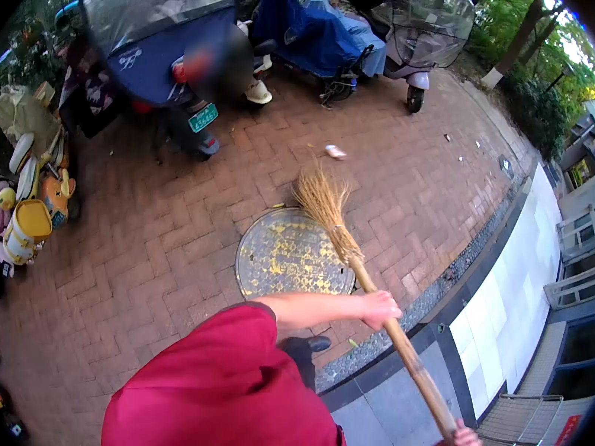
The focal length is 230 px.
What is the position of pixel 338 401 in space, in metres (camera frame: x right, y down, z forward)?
(0.244, 1.042, 1.021)

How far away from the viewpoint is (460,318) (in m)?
1.232

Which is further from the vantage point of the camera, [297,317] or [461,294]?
[461,294]

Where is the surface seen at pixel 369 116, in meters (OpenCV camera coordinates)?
(0.639, -0.940, 1.805)

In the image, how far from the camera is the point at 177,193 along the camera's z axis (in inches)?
51.09

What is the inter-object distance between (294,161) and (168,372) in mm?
1510

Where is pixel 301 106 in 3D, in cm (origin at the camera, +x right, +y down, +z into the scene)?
(3.6, -99.5, 178.2)

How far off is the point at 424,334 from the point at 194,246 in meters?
1.541

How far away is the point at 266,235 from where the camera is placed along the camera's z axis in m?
1.321

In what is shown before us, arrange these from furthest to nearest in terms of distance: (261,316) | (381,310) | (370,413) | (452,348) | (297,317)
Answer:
(452,348) > (370,413) > (381,310) > (297,317) > (261,316)

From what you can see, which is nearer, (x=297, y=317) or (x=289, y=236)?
(x=297, y=317)

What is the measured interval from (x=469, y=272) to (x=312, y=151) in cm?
164.1

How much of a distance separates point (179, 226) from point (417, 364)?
133.1 cm

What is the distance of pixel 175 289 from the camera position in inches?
43.65

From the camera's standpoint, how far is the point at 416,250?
1.491m

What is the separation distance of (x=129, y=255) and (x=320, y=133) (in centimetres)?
157.6

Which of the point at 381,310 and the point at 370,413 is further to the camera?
the point at 370,413

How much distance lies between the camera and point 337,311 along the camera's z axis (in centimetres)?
40.8

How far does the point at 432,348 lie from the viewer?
45.75 inches

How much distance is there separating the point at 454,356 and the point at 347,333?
90.8cm

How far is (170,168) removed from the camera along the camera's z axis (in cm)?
129.8

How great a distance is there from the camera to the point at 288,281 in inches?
49.73

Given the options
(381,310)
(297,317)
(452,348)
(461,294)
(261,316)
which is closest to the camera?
(261,316)
